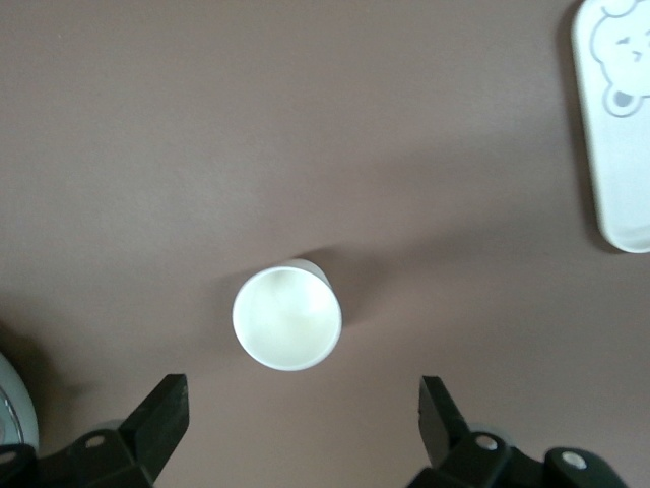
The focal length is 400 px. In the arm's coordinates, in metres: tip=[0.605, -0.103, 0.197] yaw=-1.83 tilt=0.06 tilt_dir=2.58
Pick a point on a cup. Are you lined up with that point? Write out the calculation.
Cup: pixel (285, 317)
Spot straight below the gripper: (320, 285)
Gap right in the picture ≈ -0.033 m
Gap up in the picture ≈ -0.029 m
Picture right, in the arm's axes = (cos(yaw), sin(yaw)) = (cos(-1.83), sin(-1.83)) = (-0.256, -0.967)
Picture up, in the arm's axes = (-sin(yaw), cos(yaw)) = (0.967, -0.256)
Move = gap right × picture right + gap up × picture up = -0.033 × (-0.256, -0.967) + (-0.029) × (0.967, -0.256) = (-0.020, 0.039) m
Target = tip + move = (0.605, -0.103) + (-0.020, 0.039) = (0.585, -0.064) m
Length of the move = √((-0.020)² + 0.039²) = 0.044 m
Lined up (within 0.02 m)? 0.044 ≥ 0.02, so no
